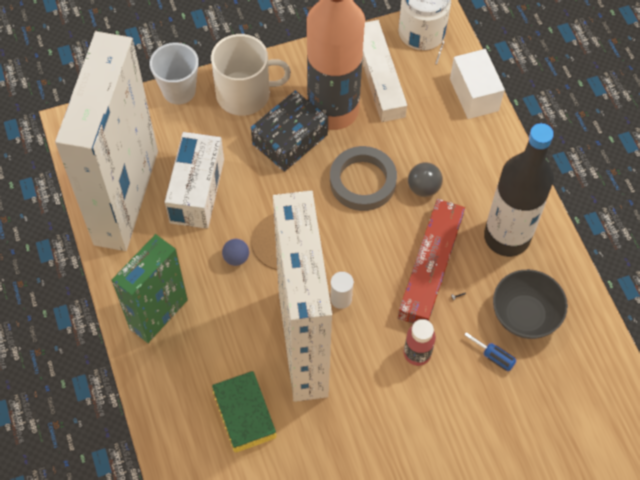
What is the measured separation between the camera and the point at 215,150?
1780mm

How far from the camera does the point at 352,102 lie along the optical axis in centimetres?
183.0

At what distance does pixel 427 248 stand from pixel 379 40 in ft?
1.325

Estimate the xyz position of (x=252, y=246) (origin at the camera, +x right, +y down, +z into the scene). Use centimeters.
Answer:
(-10.7, 1.0, 177.6)

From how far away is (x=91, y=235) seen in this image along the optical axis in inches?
68.80

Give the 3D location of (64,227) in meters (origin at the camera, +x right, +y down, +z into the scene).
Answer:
(-0.646, -0.032, 2.842)

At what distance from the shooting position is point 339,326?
67.64 inches

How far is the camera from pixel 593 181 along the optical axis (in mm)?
2916

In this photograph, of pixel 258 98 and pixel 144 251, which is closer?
pixel 144 251

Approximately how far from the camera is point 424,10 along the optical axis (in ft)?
6.119

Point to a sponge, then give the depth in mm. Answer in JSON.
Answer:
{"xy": [244, 411], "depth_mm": 1623}

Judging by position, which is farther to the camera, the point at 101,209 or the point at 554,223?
the point at 554,223

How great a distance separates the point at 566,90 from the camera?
304.6 cm

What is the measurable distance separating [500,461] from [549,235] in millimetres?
384

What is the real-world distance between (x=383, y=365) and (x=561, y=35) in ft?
5.672

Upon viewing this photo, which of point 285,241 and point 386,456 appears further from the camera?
point 386,456

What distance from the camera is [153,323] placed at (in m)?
1.671

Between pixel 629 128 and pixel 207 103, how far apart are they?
1489 mm
